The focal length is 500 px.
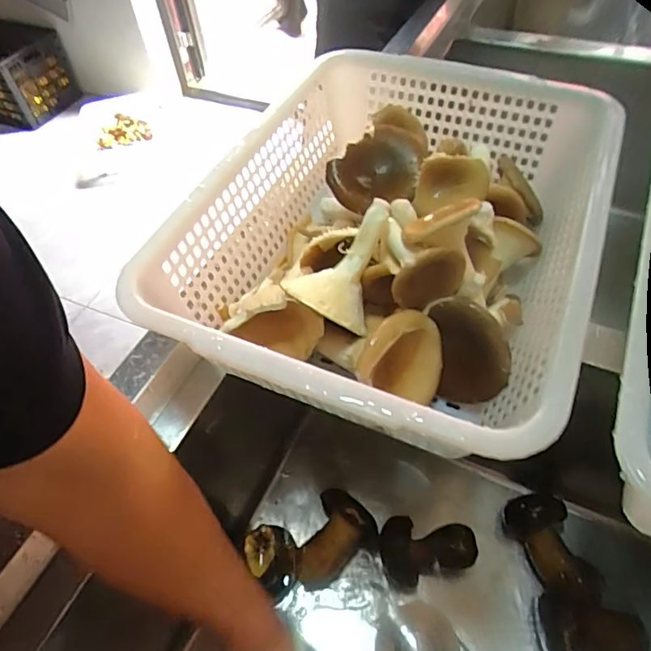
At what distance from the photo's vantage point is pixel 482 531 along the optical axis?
0.60 metres

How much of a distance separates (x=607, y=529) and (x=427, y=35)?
0.74 metres

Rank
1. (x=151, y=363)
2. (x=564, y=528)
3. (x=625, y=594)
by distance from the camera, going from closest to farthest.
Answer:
(x=151, y=363) < (x=625, y=594) < (x=564, y=528)

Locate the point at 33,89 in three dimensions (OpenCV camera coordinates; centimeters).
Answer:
(-128.0, -103.5, 220.8)

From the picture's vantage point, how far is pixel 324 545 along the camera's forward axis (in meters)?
0.55

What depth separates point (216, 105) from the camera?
2350mm

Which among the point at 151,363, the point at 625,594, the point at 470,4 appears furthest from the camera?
the point at 470,4

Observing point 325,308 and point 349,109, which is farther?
point 349,109

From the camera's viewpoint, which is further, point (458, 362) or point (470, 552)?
point (470, 552)

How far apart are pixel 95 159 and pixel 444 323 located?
207.5 cm

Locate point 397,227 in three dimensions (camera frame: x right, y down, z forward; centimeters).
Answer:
(5.9, -8.1, 41.7)

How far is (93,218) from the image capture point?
204.5 cm

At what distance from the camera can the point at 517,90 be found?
18.78 inches

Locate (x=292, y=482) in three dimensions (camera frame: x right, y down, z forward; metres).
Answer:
(-0.041, 0.197, 0.632)

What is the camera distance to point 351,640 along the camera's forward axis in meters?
0.55

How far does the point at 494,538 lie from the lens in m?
0.59

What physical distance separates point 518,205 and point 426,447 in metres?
0.22

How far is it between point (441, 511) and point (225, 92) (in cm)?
221.3

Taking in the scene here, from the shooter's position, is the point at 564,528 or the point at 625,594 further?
the point at 564,528

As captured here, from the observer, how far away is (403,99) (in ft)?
1.78

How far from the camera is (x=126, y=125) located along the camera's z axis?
211.0cm

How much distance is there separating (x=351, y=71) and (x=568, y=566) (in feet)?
1.87
